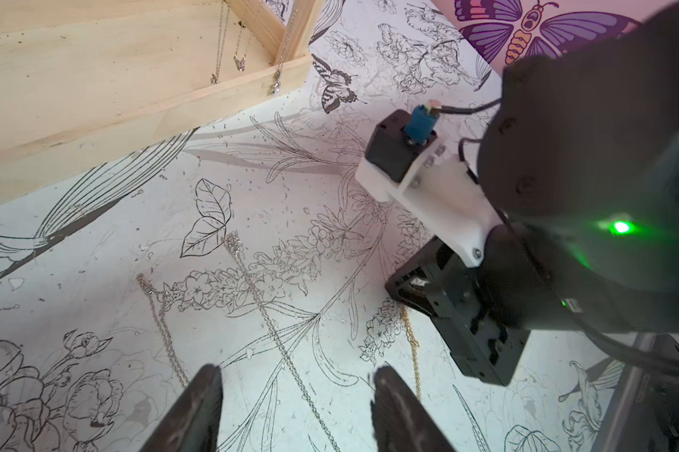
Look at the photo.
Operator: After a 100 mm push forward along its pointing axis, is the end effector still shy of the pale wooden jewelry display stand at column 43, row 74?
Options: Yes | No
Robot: Yes
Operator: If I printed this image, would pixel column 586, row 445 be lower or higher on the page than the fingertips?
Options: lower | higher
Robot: lower
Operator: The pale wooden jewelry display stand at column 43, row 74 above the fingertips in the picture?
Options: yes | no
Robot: yes
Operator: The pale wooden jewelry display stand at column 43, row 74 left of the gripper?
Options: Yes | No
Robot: Yes
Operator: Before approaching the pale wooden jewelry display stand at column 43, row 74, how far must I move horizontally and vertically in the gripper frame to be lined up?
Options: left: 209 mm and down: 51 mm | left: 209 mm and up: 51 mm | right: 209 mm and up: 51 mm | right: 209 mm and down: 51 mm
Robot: left: 209 mm and up: 51 mm
